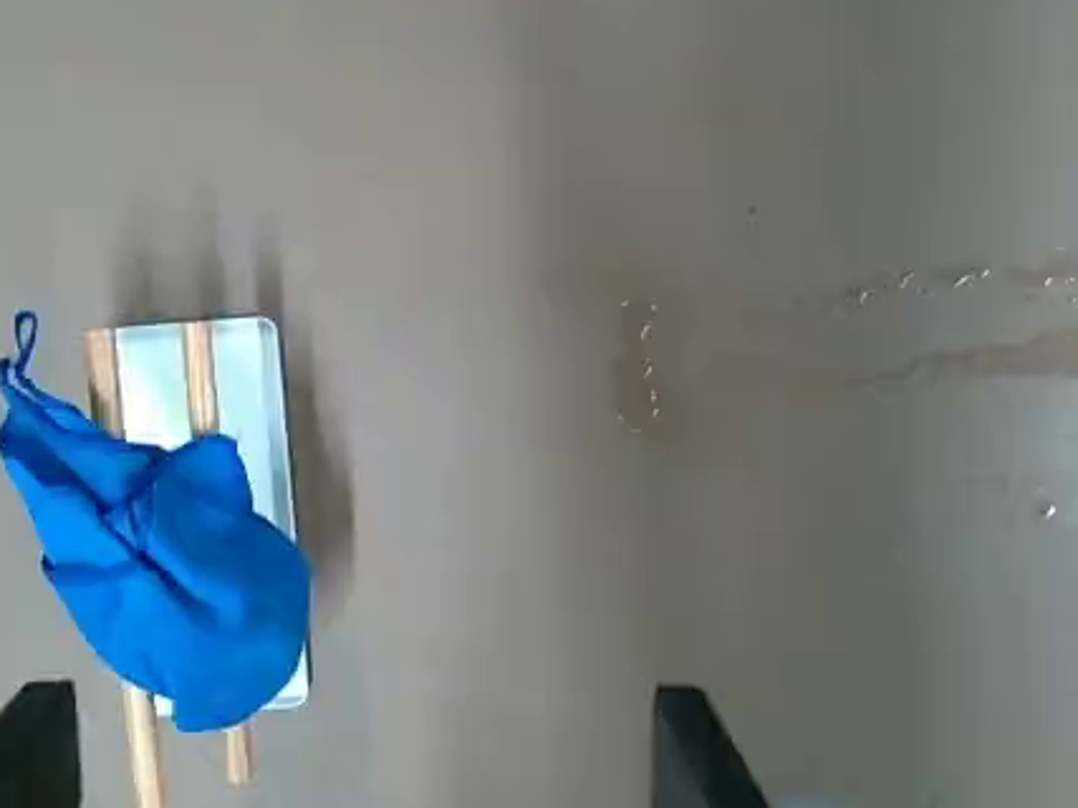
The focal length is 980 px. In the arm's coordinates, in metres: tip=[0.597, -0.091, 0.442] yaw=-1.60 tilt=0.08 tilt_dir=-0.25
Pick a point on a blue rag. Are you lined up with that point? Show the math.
Blue rag: at (180, 584)
Going straight down, the gripper lands at: (409, 430)
Offset right in the image ≈ -0.103 m
Offset up in the image ≈ -0.056 m
Image right, in the arm's axes = (cos(yaw), sin(yaw)) = (cos(-1.60), sin(-1.60)) = (-0.029, -1.000)
Image up, in the arm's axes = (-sin(yaw), cos(yaw)) = (1.000, -0.029)
Move = offset right × image right + offset up × image up = -0.103 × (-0.029, -1.000) + (-0.056) × (1.000, -0.029) = (-0.053, 0.105) m
New position = tip + move = (0.597, -0.091) + (-0.053, 0.105) = (0.544, 0.014) m
Distance to move = √((-0.053)² + 0.105²) = 0.118 m
Lined up (within 0.02 m)? 0.118 ≥ 0.02, so no
